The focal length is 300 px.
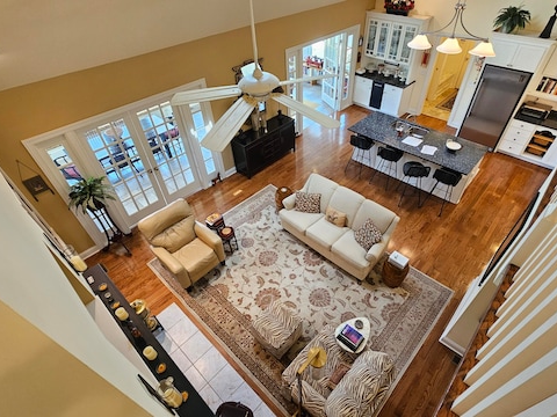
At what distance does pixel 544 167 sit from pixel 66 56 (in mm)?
8279

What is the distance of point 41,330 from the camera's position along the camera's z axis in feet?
1.84

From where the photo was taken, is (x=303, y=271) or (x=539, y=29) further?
(x=539, y=29)

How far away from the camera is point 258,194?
587 centimetres

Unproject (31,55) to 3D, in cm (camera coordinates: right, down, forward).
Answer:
(-246, -154, 314)

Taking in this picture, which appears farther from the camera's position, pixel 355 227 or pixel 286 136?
pixel 286 136

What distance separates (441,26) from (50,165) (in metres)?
7.66

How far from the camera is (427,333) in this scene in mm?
3809

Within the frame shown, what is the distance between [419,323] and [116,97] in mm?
5083

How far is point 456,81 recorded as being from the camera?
888 cm

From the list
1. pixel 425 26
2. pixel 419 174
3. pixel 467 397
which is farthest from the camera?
pixel 425 26

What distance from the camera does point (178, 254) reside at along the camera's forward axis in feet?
14.4

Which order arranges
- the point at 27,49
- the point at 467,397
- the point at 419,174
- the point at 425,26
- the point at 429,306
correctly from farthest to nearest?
the point at 425,26 > the point at 419,174 > the point at 429,306 > the point at 27,49 > the point at 467,397

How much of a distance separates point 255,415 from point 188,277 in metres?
1.87

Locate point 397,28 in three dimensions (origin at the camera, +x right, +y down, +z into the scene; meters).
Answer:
(2.73, -4.12, 6.79)

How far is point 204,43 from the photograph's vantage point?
467 cm

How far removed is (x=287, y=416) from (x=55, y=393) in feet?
10.7

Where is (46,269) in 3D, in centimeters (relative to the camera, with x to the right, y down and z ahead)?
(-103, 27, 140)

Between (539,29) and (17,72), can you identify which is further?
(539,29)

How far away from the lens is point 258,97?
8.23 feet

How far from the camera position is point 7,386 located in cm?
55

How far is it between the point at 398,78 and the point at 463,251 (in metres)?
4.90

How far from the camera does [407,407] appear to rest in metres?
3.24
